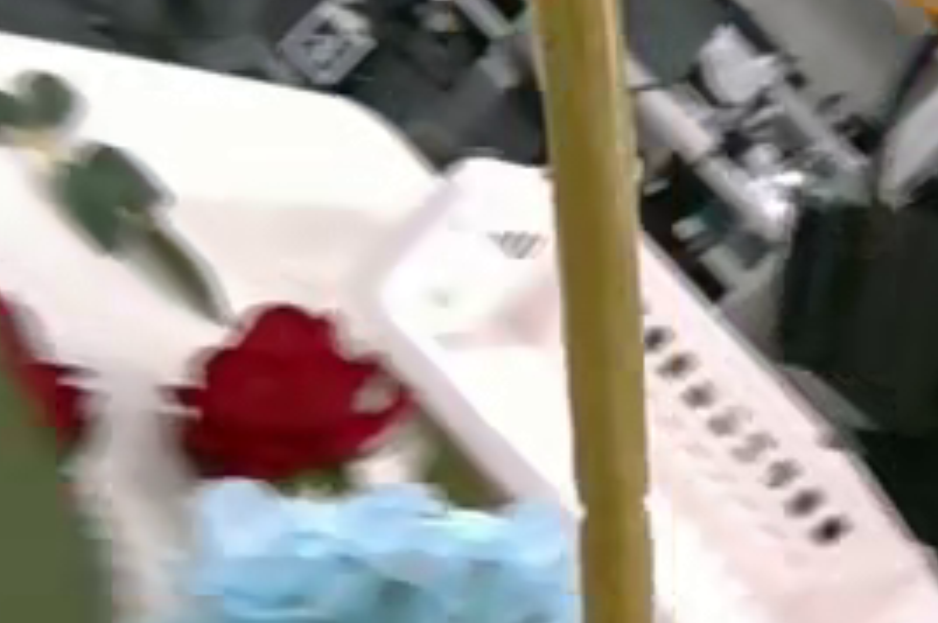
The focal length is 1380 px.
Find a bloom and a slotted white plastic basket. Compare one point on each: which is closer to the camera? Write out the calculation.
Bloom: at (281, 390), depth ≈ 52.3 cm
Slotted white plastic basket: at (782, 593), depth ≈ 92.1 cm
Compare the depths: 52.3 < 92.1
Closer to the camera: bloom
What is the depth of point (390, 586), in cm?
40.1
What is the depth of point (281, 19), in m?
2.233
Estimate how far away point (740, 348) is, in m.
0.924
